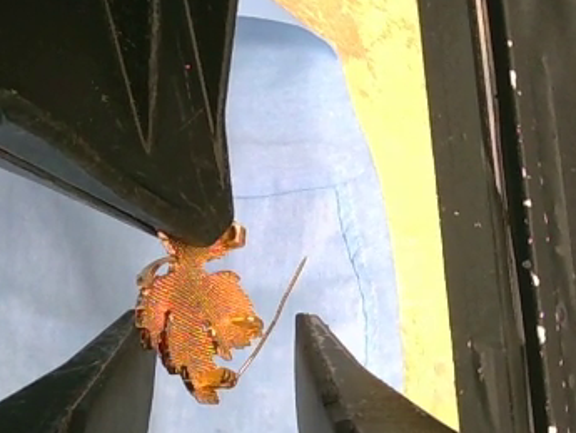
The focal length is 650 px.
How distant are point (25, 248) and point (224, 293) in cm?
13.3

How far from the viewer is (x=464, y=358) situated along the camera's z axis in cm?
28.5

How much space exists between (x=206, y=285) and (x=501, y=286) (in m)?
0.20

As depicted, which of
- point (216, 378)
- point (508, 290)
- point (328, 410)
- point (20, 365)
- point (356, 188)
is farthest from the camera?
point (508, 290)

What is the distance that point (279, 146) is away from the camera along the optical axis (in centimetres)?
26.3

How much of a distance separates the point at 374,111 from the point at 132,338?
0.18m

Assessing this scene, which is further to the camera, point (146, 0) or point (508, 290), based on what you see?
point (508, 290)

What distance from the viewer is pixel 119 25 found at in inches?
4.19

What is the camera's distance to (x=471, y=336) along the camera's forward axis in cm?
28.6

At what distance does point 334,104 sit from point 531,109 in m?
0.10

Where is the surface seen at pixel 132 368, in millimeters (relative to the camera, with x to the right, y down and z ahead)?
(-28, 27, 116)

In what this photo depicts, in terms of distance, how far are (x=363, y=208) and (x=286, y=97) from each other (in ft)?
0.18

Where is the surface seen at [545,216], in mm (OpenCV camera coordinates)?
(114, 0, 294)

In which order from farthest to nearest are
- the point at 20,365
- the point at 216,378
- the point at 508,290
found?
the point at 508,290 > the point at 20,365 > the point at 216,378

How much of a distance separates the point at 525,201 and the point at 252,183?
124 mm

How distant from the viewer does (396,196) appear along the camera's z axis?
0.917 feet

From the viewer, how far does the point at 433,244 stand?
0.28m

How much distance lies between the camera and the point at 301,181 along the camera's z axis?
264mm

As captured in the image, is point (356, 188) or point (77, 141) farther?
point (356, 188)

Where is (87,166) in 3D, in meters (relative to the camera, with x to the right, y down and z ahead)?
(-0.032, -0.008, 0.103)

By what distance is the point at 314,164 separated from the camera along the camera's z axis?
266 millimetres

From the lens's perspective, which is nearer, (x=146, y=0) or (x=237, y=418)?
(x=146, y=0)

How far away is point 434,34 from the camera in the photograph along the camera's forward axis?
0.973ft
